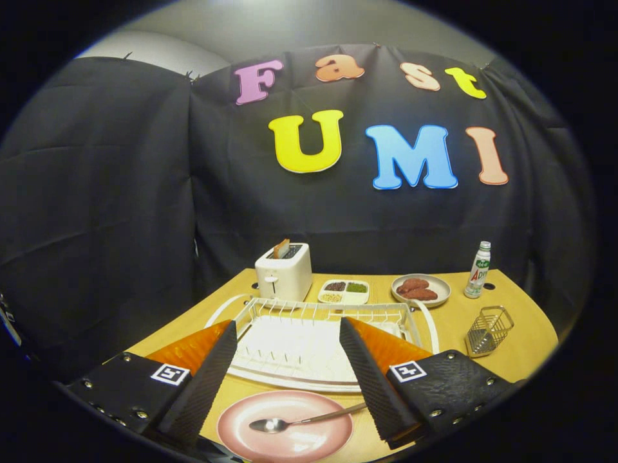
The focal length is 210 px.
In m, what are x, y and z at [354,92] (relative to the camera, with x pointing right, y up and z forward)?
(0.220, 0.715, 0.735)

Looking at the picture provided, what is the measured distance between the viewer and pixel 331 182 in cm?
83.9

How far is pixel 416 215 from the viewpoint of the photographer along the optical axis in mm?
775

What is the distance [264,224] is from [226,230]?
0.22m

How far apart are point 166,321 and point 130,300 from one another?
230 mm

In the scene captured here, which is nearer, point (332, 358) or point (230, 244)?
point (332, 358)

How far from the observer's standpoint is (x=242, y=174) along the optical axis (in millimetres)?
917

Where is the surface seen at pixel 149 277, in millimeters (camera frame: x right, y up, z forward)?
(-682, -222, 695)

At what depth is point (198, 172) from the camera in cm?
96.7

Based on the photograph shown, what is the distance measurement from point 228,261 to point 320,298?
0.59 m

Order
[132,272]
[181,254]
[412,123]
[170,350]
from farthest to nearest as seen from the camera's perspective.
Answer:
[181,254]
[412,123]
[132,272]
[170,350]

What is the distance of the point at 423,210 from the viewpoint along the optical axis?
2.506 feet

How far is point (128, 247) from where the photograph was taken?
2.018 ft

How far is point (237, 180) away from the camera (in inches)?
36.50

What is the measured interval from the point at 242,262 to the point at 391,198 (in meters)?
0.76

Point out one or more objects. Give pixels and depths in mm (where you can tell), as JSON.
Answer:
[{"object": "white wire dish rack", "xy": [323, 315]}, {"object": "small metal wire basket", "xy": [488, 330]}, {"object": "small bottle", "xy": [477, 270]}, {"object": "metal spoon", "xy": [297, 422]}, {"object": "white toaster", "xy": [284, 271], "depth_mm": 539}]

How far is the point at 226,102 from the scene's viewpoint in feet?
2.87

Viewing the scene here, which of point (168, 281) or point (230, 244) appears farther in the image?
point (230, 244)
